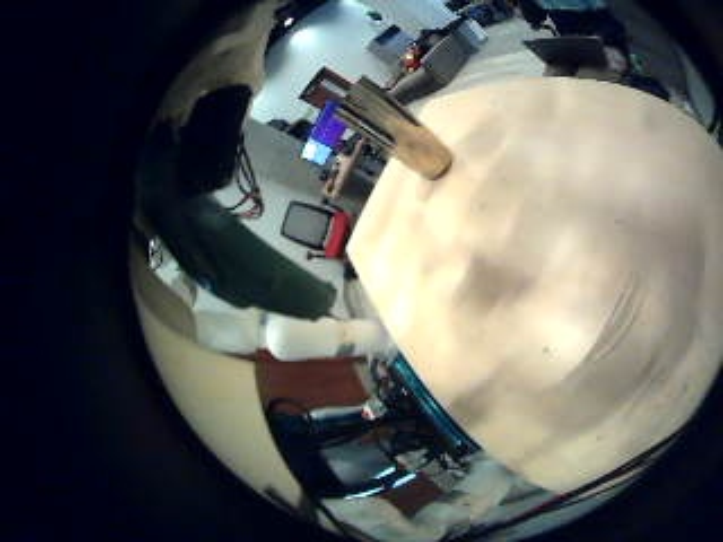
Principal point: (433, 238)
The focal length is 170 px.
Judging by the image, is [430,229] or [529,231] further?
[430,229]

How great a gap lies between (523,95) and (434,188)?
0.341m

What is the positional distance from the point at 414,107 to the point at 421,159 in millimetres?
3058

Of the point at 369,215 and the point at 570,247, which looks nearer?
the point at 570,247

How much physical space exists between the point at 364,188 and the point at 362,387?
8.378ft

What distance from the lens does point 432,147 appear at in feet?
1.154

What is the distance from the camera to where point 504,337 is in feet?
0.722

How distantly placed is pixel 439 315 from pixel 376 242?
33.2 cm

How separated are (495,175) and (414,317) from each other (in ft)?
1.115

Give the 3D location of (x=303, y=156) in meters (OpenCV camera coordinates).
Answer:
(-1.484, -0.932, 1.508)

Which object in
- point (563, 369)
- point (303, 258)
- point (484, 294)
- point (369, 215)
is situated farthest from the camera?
point (303, 258)

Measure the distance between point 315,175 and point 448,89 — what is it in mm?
2320

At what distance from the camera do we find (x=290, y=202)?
1.442 m

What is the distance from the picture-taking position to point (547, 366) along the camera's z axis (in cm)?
16.6

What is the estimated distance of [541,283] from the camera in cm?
21.3

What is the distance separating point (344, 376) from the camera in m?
1.224

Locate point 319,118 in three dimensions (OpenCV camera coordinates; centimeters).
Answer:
(-119.4, -125.6, 130.8)

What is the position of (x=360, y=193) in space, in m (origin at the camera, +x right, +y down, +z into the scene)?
(-1.116, -0.691, 2.400)

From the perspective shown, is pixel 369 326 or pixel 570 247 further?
pixel 369 326

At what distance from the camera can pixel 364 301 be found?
178.4 centimetres

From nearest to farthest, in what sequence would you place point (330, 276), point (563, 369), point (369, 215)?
point (563, 369)
point (369, 215)
point (330, 276)

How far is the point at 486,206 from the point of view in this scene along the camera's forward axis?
1.007ft

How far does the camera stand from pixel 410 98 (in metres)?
2.596
